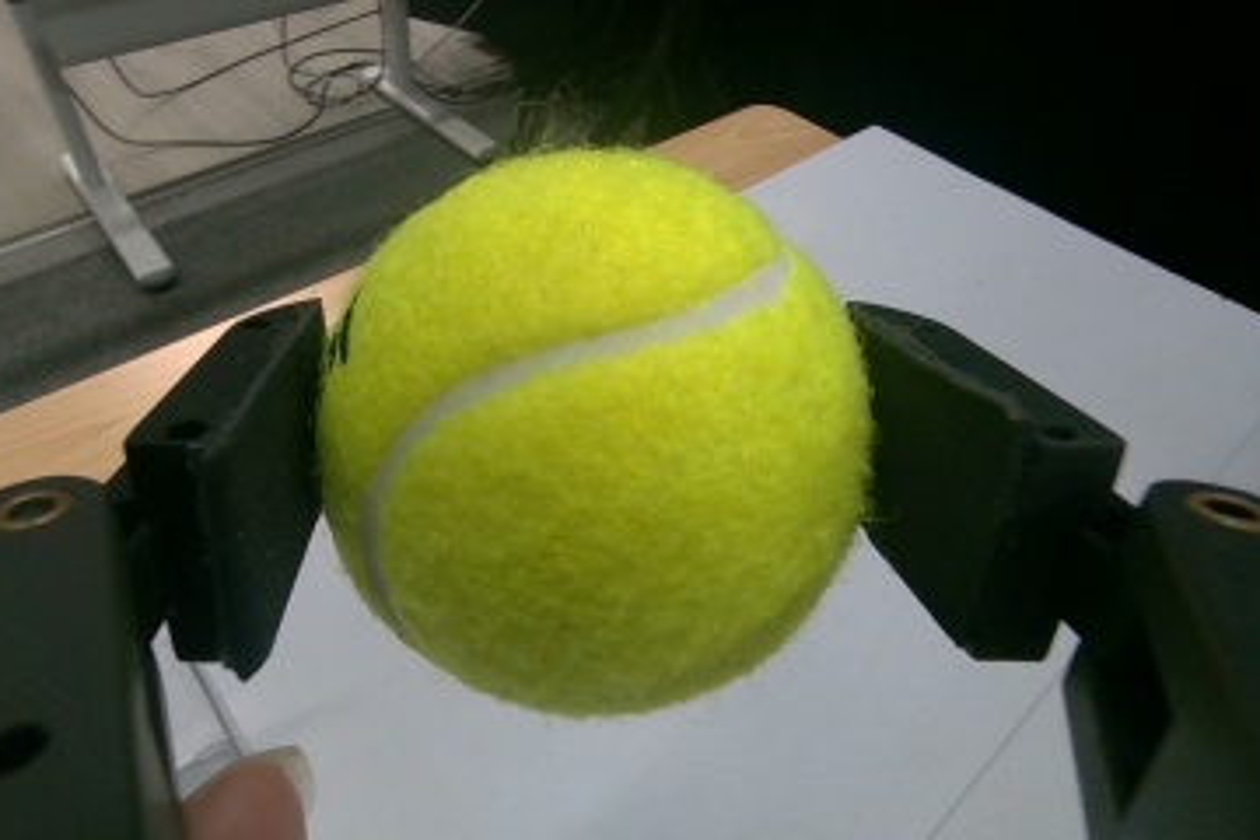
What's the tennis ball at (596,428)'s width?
around 6.7 centimetres

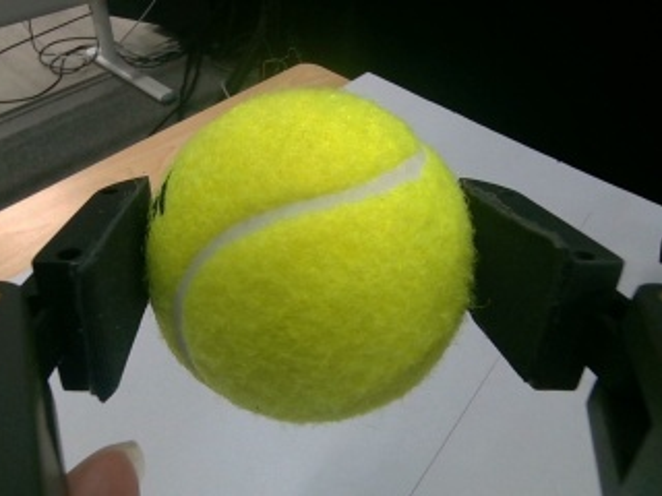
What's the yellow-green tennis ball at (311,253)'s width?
around 6.7 centimetres

